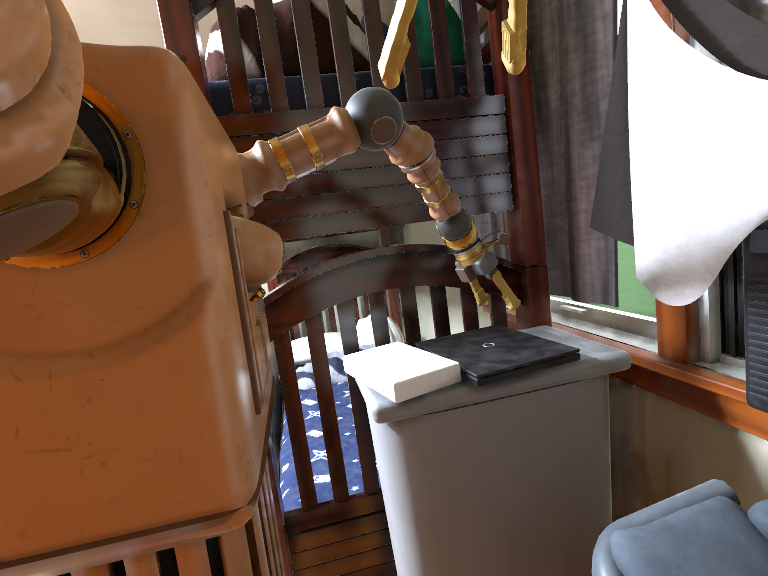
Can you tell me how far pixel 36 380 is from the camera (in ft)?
0.91

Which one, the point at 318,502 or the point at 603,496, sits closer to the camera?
the point at 603,496

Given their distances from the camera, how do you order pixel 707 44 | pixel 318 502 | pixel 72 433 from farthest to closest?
pixel 318 502 → pixel 707 44 → pixel 72 433

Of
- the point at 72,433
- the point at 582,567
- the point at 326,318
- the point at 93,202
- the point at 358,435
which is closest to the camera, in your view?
the point at 93,202

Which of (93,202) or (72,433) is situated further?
(72,433)

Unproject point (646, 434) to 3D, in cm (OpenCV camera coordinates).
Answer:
(68.5, 38.2, 111.8)

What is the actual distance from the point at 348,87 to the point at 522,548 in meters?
1.12

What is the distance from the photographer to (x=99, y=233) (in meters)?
0.27

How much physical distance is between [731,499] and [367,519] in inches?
33.53

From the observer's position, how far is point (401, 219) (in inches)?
44.76

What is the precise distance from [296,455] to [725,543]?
2.956 ft

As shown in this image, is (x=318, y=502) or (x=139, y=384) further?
(x=318, y=502)

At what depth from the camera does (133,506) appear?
29.6 cm

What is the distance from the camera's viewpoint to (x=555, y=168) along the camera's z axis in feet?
4.00

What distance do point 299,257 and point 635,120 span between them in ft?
7.93

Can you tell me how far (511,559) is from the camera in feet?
2.89

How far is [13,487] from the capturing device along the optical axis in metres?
0.28

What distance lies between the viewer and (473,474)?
83.7 cm

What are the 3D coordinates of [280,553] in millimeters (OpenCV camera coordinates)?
(-128, 329, 531)

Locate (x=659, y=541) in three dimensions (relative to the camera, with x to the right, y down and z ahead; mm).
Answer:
(400, 369, 623)

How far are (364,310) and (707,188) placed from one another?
2.62m

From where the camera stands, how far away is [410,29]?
3.591ft

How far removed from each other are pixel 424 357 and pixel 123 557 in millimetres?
647
